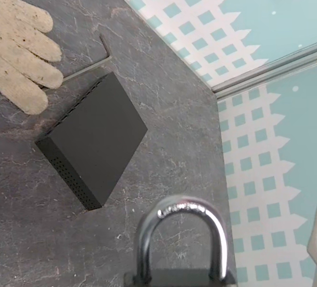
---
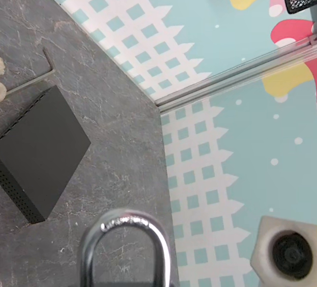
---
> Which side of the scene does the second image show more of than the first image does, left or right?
right
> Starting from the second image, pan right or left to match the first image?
left
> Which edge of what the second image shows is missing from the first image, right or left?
right
